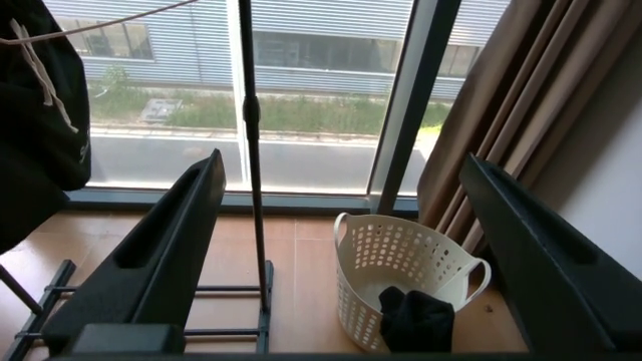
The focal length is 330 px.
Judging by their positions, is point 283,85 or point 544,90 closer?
point 544,90

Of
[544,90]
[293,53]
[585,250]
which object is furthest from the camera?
[293,53]

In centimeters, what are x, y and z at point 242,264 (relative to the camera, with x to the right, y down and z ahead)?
(-28.9, 30.8, 121.6)

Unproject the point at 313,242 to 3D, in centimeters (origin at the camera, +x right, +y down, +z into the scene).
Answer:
(-2.3, 24.2, 131.5)

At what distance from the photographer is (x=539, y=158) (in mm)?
902

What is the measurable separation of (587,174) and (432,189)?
1.539 ft

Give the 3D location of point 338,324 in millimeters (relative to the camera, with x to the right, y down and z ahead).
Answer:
(65, 476, 1081)

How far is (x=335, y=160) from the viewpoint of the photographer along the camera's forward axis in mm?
1433

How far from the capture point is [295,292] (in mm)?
1149

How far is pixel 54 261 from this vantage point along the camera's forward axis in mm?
1172

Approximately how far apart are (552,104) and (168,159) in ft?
4.656

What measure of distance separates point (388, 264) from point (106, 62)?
3.988ft

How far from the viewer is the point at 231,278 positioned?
1172 mm

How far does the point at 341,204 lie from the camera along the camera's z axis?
1469mm

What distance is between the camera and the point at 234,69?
1.182m

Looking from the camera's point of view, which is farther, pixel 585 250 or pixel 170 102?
pixel 170 102

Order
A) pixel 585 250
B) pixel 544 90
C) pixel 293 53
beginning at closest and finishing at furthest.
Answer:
pixel 585 250 → pixel 544 90 → pixel 293 53

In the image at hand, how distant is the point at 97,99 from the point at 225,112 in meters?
0.472

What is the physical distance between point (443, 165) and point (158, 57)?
107.8 centimetres

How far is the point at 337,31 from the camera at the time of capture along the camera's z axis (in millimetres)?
1066

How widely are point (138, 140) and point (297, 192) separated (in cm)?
71.4

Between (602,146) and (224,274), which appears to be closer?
(602,146)

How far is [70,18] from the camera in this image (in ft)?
3.321
